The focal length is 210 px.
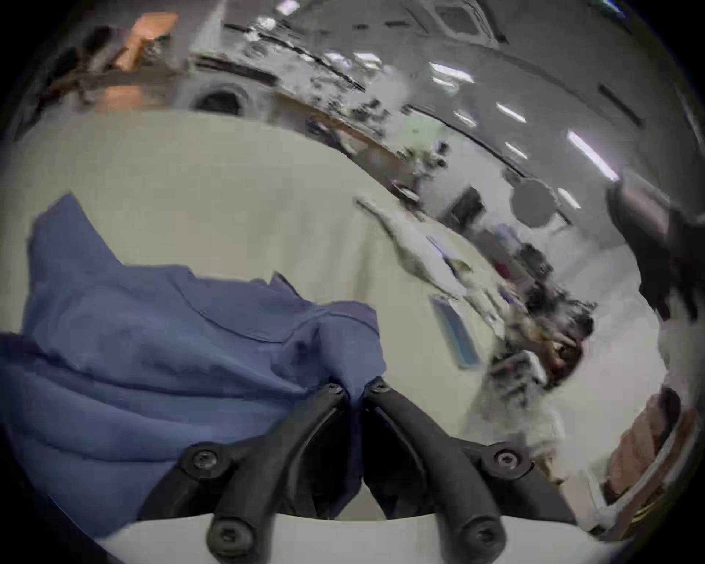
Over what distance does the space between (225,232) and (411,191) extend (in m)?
4.283

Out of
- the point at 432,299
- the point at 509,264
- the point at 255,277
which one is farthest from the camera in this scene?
the point at 509,264

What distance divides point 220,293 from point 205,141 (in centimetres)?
40.9

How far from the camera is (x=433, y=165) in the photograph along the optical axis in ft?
10.957

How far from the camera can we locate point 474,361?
0.310m

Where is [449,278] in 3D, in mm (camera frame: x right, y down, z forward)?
(221, -10, 444)

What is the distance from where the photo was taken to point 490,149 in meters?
5.814

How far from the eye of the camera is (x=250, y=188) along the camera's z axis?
273 mm

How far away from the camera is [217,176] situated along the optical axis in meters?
0.246

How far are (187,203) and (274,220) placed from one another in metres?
0.115

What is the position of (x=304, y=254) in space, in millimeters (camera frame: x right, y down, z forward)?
(-58, -34, 245)

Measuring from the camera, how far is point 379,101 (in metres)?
3.221

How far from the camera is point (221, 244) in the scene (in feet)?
0.594

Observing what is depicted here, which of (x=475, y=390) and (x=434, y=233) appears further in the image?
(x=434, y=233)

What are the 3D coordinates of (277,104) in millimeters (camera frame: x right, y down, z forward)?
(-522, -1228, 1033)

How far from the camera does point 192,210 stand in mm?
181

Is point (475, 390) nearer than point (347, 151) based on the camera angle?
Yes

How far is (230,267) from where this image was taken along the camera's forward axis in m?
0.173

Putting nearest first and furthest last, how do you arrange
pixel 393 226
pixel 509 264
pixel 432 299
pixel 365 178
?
1. pixel 432 299
2. pixel 393 226
3. pixel 365 178
4. pixel 509 264

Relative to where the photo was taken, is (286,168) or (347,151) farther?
(347,151)

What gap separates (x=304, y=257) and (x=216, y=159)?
0.861 feet

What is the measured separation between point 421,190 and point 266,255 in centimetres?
451.2

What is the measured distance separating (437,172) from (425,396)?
4.267 metres
